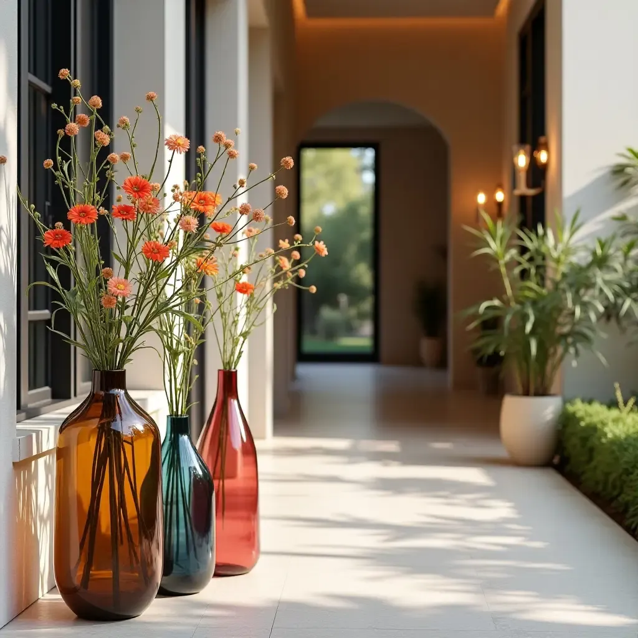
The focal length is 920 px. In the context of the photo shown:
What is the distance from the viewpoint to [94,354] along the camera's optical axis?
2.43 m

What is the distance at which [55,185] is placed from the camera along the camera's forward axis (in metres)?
3.15

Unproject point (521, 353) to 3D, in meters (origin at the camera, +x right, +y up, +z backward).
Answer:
(1.17, -0.20, -5.29)

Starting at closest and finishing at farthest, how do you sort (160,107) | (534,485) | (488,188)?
(160,107)
(534,485)
(488,188)

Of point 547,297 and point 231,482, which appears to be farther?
point 547,297

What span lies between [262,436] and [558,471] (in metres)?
2.05

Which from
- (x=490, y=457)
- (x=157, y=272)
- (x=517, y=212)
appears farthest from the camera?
(x=517, y=212)

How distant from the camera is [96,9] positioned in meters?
3.42

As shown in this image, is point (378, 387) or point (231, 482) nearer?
point (231, 482)

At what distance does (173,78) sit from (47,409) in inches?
55.1

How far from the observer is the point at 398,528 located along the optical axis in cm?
371

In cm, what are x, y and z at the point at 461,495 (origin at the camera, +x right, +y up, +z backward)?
(68, -85, -439)

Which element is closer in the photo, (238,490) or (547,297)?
(238,490)

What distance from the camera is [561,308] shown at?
5.23 metres

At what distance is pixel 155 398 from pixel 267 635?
1.19 metres

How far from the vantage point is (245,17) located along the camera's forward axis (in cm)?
535

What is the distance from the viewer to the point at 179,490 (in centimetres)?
259

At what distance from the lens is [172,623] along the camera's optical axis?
2412mm

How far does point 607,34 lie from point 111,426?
4.58 metres

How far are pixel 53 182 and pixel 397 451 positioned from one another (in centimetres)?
328

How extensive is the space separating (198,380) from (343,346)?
9.74m

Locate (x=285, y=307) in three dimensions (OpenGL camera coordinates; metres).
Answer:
(-0.30, 0.10, -8.31)

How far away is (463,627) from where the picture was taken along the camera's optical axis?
8.01ft
